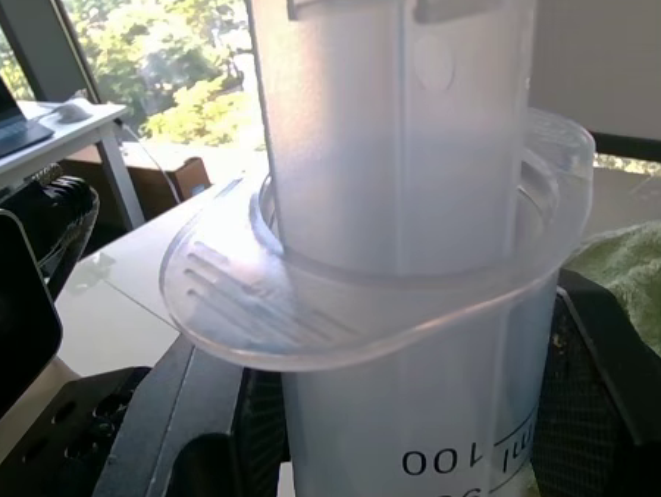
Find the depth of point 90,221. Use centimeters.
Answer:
15.7cm
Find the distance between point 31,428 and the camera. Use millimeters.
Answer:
126mm
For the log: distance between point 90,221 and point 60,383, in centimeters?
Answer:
4.4cm
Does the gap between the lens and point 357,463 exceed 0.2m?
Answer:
No
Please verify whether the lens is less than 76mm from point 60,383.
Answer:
No
